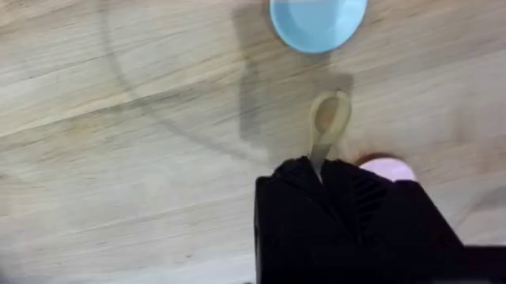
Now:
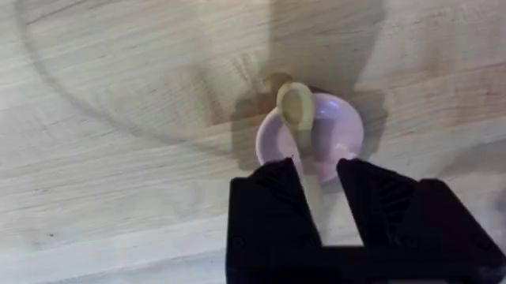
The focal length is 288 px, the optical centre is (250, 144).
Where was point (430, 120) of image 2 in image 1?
[461, 172]
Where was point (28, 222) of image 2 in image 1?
[176, 247]
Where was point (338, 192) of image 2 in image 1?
hidden
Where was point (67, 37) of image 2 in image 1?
[233, 131]
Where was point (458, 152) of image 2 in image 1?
[484, 193]
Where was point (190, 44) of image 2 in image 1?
[304, 132]
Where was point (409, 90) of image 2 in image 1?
[444, 153]
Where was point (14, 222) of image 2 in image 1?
[167, 247]
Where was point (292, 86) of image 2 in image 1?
moved
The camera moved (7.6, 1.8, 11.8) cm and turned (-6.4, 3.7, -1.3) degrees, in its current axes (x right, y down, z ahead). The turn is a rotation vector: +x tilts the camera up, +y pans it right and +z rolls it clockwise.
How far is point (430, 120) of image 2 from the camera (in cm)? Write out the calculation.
Same point in image 1: (461, 172)
Lens distortion: small
Corrected for the turn = (461, 172) rotated by (6.4, -3.7, 1.3) degrees = (432, 144)
Disparity in y = 144 - 120 = 24 px
Pixels from centre = 144 - 144 = 0 px
Depth = (focal length * move down - pixels from centre * move ahead) / disparity = (288 * 1.8 - 0 * 11.8) / 24 = (518.4 - 0) / 24 = 518.4 / 24 = 21.6 cm
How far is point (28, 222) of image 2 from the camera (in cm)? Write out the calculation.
Same point in image 1: (176, 247)
Lens distortion: small
Corrected for the turn = (176, 247) rotated by (6.4, -3.7, 1.3) degrees = (157, 212)
Disparity in x = 157 - 28 = 129 px
Pixels from centre = 157 - 250 = -93 px
Depth = (focal length * move right - pixels from centre * move ahead) / disparity = (288 * 7.6 - (-93) * 11.8) / 129 = (2188.8 - (-1097.4)) / 129 = 3286.2 / 129 = 25.5 cm
